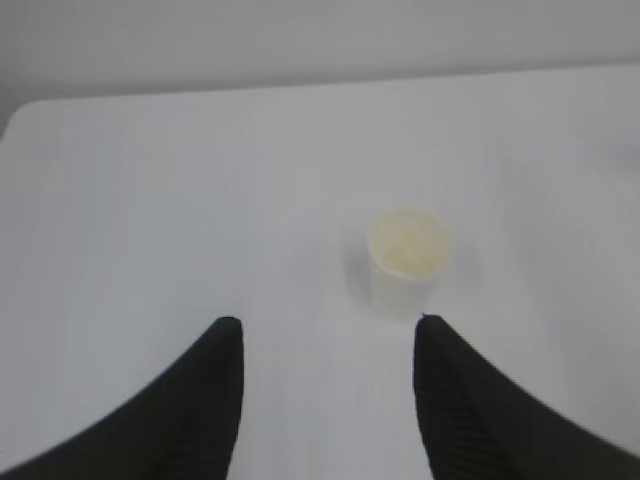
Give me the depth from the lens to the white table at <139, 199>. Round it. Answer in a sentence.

Relative to the camera, the white table at <139, 199> sits at a depth of 53 cm.

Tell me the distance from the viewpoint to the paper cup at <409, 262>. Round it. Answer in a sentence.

The distance between the lens and the paper cup at <409, 262> is 40 cm.

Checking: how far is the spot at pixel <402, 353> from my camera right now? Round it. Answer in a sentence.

Along the camera's viewing axis, the spot at pixel <402, 353> is 42 cm out.

